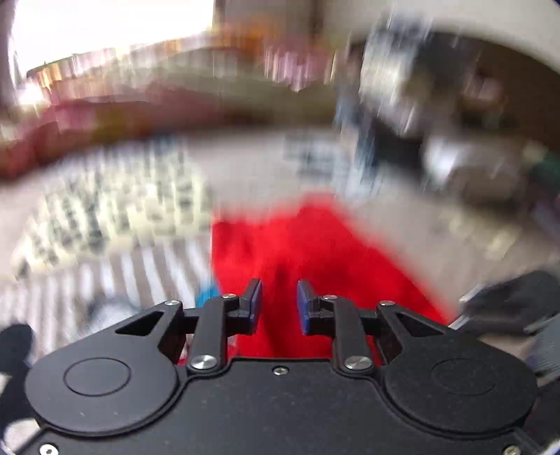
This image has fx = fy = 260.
1. Of pixel (244, 322) and pixel (190, 219), which lies nearer to the camera?
1: pixel (244, 322)
2: pixel (190, 219)
1
2. Of pixel (334, 32) and pixel (106, 266), which lies nearer to the camera?
1: pixel (334, 32)
2: pixel (106, 266)
2
3. Of pixel (469, 251) and pixel (421, 225), which lies nearer to the camera?
1: pixel (469, 251)
2: pixel (421, 225)
1
4. Tell me the distance between the camera and pixel (195, 220).
1: 651 millimeters
2: 310 millimeters
2
5. How far from pixel (190, 219) is pixel (469, 251)?
1: 373 millimeters
2: 193 millimeters
1
6. Let me check the distance from pixel (421, 225) to pixel (334, 32).
1: 1003 millimeters
2: 1760 millimeters
2
7. Please determine how far apart pixel (244, 322) and pixel (195, 220) are.
1: 235 millimeters
2: 120 millimeters
1
